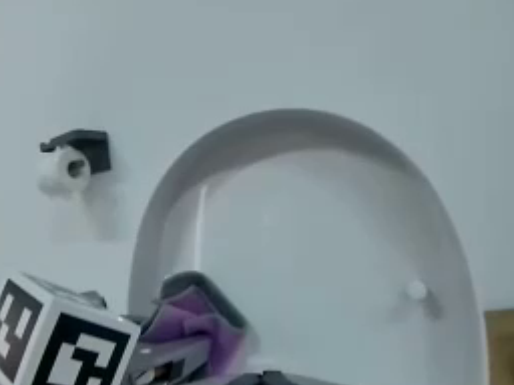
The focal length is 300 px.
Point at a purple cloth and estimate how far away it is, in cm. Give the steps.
Pixel: (187, 313)
Endpoints: (159, 308), (237, 349)
Span in pixels = sqrt((237 - 159)^2 + (349 - 308)^2) = 88 px
Real span: about 9.1 cm
Distance = focal length * real span / span in pixels = 300 * 9.1 / 88 = 31.0 cm
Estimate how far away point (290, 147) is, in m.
0.28
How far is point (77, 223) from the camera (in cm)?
78.4
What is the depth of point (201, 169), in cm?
32.0
